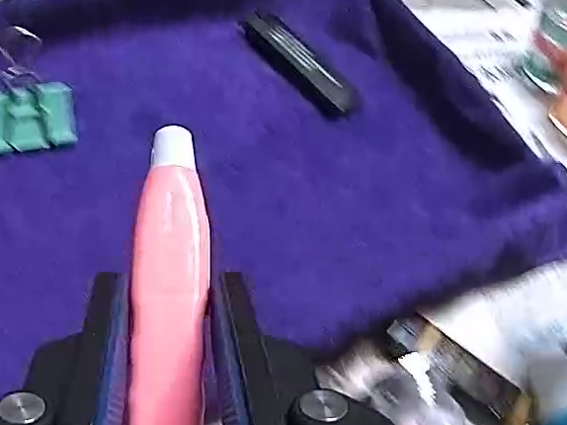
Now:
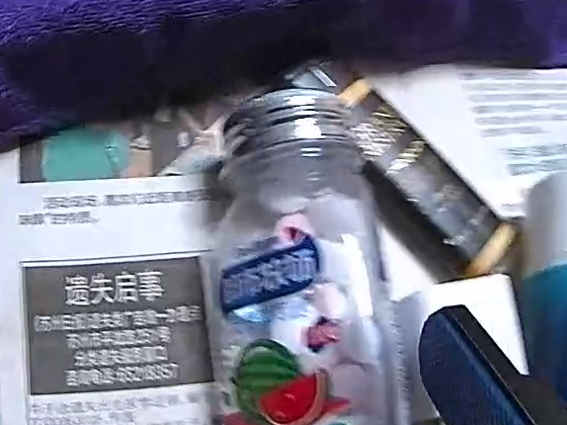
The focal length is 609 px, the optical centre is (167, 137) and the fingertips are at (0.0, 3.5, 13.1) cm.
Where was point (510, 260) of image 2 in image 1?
[531, 418]
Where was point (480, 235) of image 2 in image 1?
[508, 403]
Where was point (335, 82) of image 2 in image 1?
[416, 331]
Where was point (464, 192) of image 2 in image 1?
[496, 377]
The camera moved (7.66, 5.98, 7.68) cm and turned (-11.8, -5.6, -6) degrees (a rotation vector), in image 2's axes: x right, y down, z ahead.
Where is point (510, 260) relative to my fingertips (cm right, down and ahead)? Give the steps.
Match in image 1: (531, 418)
Lens distortion: too large to triangulate
Depth ≈ 13.6 cm
Right of the camera ≈ 8.8 cm
Down from the camera ≈ 3.1 cm
Offset = (right, down, depth) - fingertips = (8.8, 3.1, 13.6) - (0.0, 3.5, 13.1) = (8.8, -0.4, 0.5) cm
Is that point where the fingertips would close? no
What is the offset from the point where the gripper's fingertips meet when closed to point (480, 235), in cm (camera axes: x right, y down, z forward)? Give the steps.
Match in image 1: (508, 403)
Lens distortion: too large to triangulate
Depth ≈ 13.8 cm
Right of the camera ≈ 7.9 cm
Down from the camera ≈ 2.5 cm
Offset = (right, down, depth) - fingertips = (7.9, 2.5, 13.8) - (0.0, 3.5, 13.1) = (7.9, -1.0, 0.7) cm
Is that point where the fingertips would close? no
